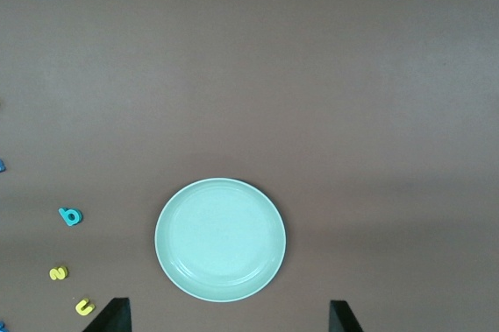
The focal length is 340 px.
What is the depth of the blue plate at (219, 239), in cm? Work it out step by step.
Actual size ≈ 19.7 cm
Edges: (155, 240), (285, 240)
Apparent size = 285 - 155 = 130 px
Distance = focal length · actual size / apparent size = 340 · 19.7 / 130 = 51.5 cm
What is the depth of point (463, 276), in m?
0.55
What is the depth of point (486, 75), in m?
0.49
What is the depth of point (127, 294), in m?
0.56
